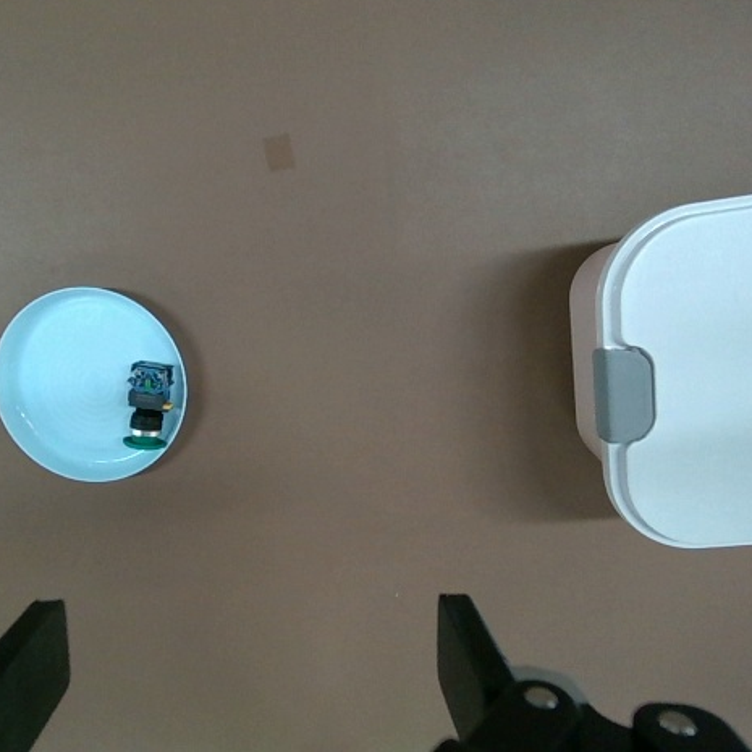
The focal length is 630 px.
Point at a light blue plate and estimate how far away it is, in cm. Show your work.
Position in the image: (67, 351)
Edge pixels: (19, 314), (160, 455)
Size in the image = sqrt((160 - 19)^2 + (455 - 314)^2) = 199 px
True size ≈ 18.6 cm
Distance from the camera = focal length * true size / size in the image = 630 * 18.6 / 199 = 58.9 cm
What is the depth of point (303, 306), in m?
0.57
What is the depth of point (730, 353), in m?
0.41
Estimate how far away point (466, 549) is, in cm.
60.3
